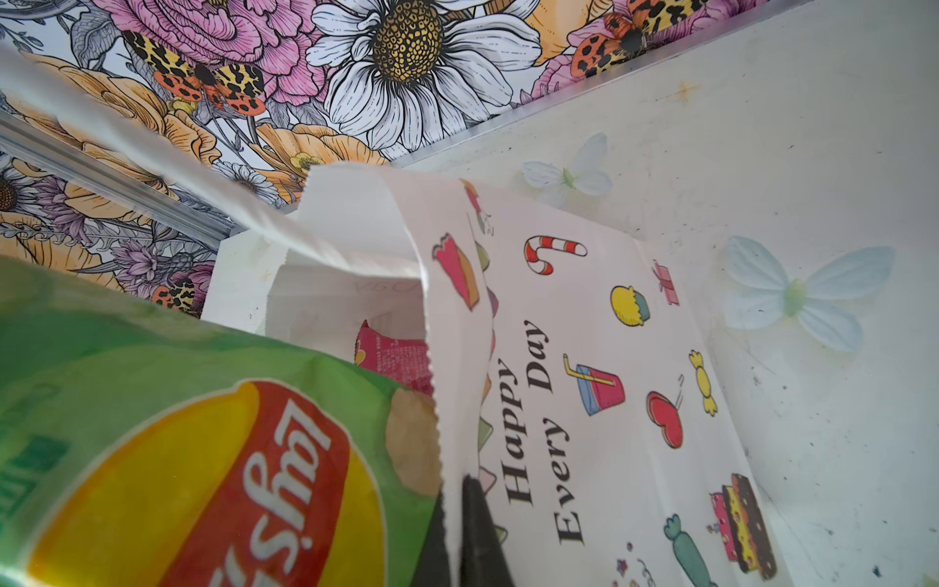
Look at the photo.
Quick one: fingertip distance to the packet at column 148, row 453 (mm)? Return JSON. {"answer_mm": 72}
